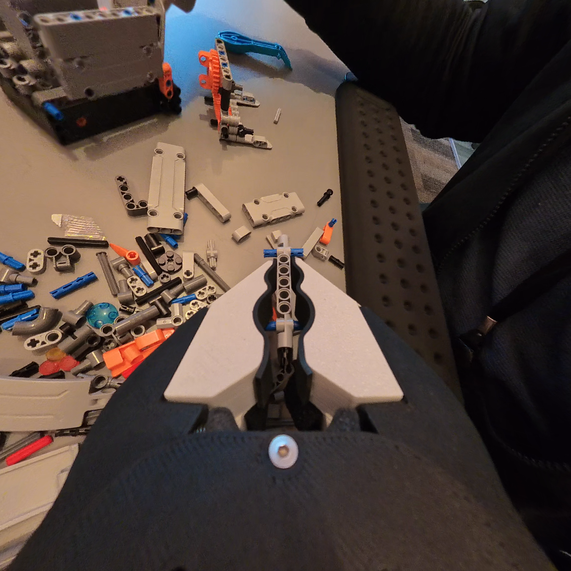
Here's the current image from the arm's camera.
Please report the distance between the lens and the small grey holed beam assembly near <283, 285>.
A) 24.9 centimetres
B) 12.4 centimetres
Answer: B
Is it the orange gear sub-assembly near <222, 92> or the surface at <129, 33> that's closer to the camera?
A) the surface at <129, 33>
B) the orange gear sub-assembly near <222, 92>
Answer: A
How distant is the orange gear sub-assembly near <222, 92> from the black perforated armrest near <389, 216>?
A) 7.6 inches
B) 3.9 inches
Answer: A
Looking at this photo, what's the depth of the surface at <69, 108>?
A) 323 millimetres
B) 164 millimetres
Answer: B
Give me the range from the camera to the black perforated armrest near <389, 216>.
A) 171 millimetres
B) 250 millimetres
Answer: B
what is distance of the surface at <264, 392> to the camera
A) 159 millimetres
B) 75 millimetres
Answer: B
